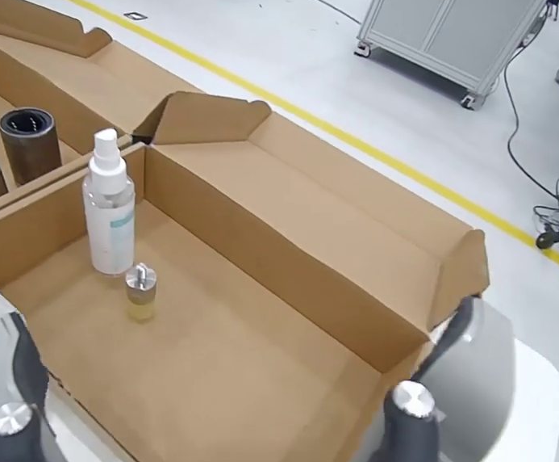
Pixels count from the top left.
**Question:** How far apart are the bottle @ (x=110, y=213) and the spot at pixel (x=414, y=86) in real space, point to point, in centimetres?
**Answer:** 291.3 cm

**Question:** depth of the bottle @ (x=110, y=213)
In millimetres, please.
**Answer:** 296 mm

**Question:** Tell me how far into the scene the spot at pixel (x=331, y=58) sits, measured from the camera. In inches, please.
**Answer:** 112.9 in

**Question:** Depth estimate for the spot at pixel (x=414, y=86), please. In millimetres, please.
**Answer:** 2852 mm

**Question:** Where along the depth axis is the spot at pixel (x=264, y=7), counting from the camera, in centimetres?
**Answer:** 338.4 cm

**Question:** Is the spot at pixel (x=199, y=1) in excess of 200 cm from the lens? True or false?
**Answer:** true

